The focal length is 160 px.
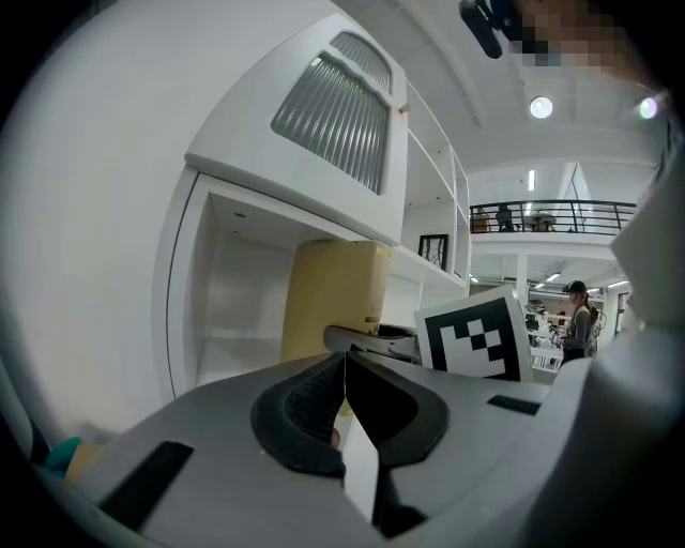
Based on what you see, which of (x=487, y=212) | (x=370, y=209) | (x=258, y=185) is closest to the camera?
(x=258, y=185)

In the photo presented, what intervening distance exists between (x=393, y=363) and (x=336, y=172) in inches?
7.88

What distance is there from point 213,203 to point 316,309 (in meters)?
0.17

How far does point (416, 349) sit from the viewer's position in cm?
11.2

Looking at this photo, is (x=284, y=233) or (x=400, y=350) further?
(x=284, y=233)

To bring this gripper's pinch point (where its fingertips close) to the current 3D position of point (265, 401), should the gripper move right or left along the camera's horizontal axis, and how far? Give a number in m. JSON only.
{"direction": "left", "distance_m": 0.039}

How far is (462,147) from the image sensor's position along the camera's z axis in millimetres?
3218

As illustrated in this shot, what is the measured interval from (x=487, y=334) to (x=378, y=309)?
115mm

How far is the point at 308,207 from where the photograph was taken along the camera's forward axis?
0.560 ft

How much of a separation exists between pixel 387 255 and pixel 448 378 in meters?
0.13

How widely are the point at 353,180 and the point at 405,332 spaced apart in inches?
7.88

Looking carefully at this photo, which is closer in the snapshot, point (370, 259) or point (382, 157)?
point (370, 259)

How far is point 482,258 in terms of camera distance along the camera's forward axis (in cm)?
321.4

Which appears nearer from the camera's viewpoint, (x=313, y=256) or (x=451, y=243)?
(x=313, y=256)

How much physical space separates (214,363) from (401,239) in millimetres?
739

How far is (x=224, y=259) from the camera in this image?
0.29 metres

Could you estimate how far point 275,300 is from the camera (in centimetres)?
37.1

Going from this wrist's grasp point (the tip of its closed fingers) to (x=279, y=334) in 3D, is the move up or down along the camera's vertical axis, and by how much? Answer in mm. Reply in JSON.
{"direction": "down", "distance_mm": 101}

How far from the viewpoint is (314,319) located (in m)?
0.20

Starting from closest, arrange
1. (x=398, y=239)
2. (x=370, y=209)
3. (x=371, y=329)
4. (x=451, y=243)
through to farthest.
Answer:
(x=371, y=329)
(x=370, y=209)
(x=398, y=239)
(x=451, y=243)

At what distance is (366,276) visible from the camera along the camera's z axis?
169 mm

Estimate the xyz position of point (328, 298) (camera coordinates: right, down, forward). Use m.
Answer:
(-0.020, 0.030, 0.196)

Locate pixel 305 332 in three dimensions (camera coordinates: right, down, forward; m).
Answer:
(-0.053, 0.081, 0.211)

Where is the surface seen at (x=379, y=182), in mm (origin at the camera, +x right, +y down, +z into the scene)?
(55, -145, 232)

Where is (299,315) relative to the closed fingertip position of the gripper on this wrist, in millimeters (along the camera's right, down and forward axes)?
(-73, 6, 113)

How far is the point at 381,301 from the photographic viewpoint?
0.18 meters

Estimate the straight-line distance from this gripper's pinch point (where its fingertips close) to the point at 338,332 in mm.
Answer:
59
